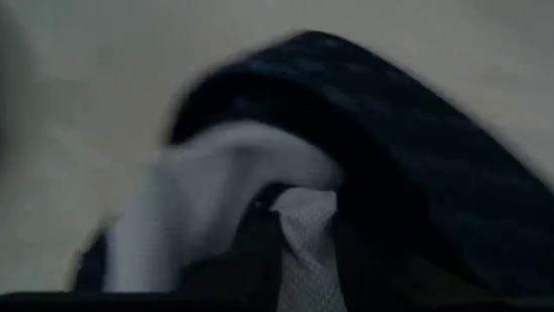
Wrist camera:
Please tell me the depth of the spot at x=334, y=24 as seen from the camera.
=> Relative to the camera, the spot at x=334, y=24 sits at a depth of 5.9 inches.
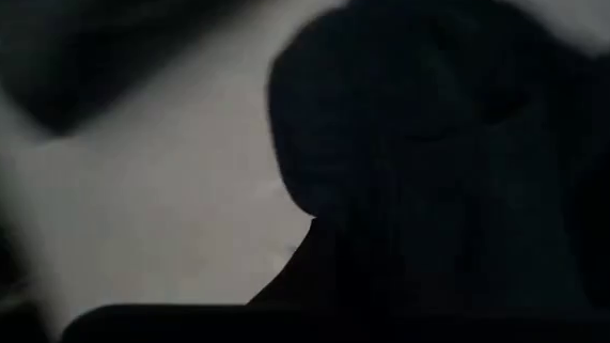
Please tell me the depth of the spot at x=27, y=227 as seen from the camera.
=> Relative to the camera, the spot at x=27, y=227 sits at a depth of 11.7 inches.
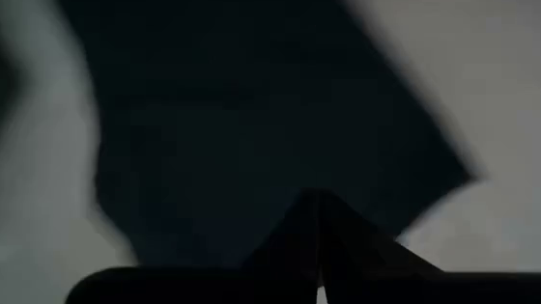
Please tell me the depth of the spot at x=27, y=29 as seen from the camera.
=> Relative to the camera, the spot at x=27, y=29 sits at a depth of 8.5 inches.
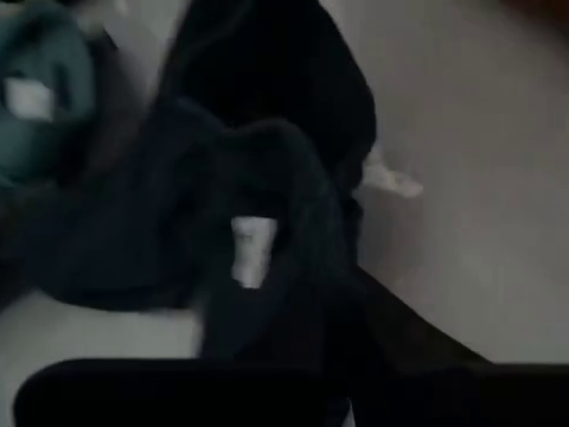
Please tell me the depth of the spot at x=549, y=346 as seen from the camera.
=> Relative to the camera, the spot at x=549, y=346 sits at a depth of 7.5 inches.
